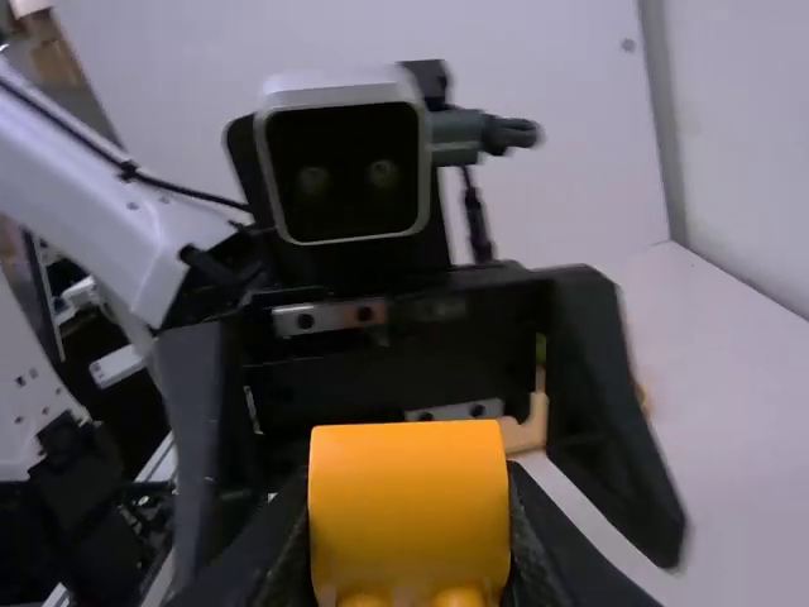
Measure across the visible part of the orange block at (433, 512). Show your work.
Physical size: about 3.2 cm
Endpoints: (309, 518), (509, 509)
Size in the image = sqrt((509 - 309)^2 + (518 - 509)^2) = 200 px
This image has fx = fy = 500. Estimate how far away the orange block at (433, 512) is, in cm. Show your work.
Distance = focal length * physical size / size in the image = 500 * 3.2 / 200 = 8.0 cm
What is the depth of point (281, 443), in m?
0.168
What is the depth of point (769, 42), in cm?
50.3
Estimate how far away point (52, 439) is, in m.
0.364
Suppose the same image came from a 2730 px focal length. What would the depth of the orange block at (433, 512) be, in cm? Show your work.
Distance = focal length * physical size / size in the image = 2730 * 3.2 / 200 = 43.7 cm
